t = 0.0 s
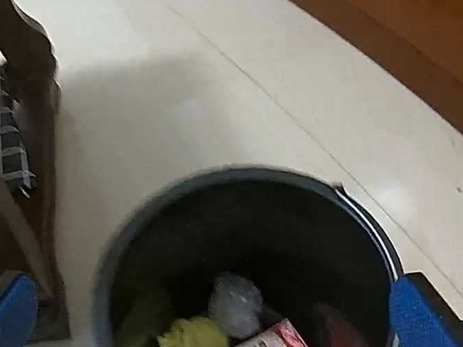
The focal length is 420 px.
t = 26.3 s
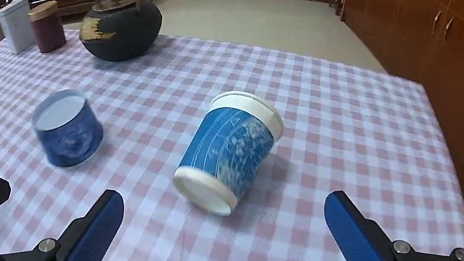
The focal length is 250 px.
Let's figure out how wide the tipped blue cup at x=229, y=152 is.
approximately 5.5 cm
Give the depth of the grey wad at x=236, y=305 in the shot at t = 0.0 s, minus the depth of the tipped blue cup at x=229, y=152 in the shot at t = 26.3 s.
27.7 cm
